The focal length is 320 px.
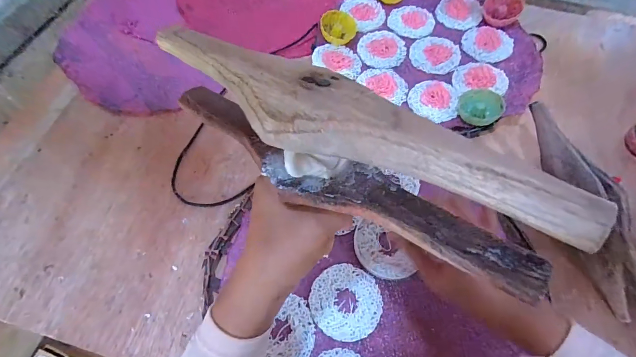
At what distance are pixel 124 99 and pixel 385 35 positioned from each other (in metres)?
0.42

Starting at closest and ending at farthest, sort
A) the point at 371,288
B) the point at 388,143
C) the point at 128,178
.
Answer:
the point at 388,143, the point at 371,288, the point at 128,178

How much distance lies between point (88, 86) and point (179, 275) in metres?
0.33

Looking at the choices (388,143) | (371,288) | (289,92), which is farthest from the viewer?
(371,288)

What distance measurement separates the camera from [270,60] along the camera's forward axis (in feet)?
0.63

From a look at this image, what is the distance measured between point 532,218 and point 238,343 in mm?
191

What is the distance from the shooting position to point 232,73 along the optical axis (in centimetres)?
19.2

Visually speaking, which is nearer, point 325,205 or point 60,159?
point 325,205

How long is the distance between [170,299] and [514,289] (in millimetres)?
357

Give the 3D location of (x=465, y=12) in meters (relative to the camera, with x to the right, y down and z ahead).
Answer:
(0.257, -0.289, 0.566)

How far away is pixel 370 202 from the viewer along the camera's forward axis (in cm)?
18.8

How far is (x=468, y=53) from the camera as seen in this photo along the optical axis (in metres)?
0.53

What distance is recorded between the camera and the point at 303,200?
0.20 metres

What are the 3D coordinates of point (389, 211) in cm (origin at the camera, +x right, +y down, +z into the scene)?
(4.1, 1.9, 18.3)

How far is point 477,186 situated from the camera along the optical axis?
13.6 cm

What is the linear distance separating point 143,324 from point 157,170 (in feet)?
0.63

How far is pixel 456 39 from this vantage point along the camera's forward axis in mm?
544

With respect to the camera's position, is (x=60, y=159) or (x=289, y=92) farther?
(x=60, y=159)

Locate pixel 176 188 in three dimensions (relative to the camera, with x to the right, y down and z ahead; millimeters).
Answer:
(-187, 13, 431)

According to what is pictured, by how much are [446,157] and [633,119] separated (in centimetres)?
58.0

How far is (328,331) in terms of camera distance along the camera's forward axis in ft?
1.17

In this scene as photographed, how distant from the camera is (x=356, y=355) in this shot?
0.35 metres

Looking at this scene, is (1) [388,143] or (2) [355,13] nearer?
(1) [388,143]
